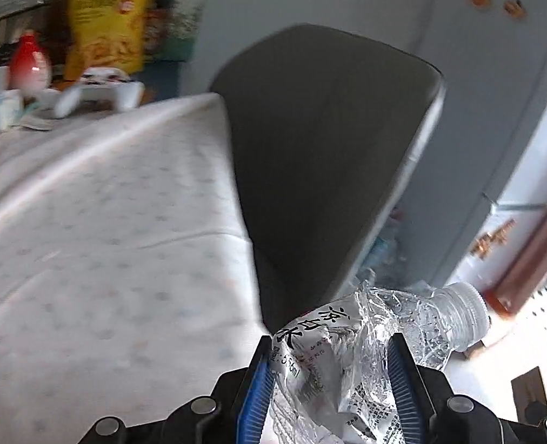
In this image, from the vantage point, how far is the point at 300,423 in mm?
106

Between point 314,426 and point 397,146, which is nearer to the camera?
point 314,426

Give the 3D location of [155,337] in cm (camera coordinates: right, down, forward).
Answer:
(-7.7, 7.0, 19.3)

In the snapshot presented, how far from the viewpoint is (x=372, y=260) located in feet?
3.277

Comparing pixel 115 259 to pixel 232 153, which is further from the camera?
pixel 232 153

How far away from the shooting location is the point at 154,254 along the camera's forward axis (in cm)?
24.8

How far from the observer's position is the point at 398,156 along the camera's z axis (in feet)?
1.270

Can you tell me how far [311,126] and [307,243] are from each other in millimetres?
208

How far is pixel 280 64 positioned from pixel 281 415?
612 millimetres

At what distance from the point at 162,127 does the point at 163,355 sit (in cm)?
32.8

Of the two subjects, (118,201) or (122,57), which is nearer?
(118,201)

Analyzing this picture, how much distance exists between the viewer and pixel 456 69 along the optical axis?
0.823 metres

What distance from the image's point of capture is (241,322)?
21.4 centimetres

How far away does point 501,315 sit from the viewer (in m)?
1.069

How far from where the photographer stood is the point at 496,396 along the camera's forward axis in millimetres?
881

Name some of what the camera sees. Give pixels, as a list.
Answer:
- crushed water bottle (363, 378)

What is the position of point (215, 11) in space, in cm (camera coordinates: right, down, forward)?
(-18.6, -59.0, 78.7)

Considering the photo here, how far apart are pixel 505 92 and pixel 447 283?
62.3cm
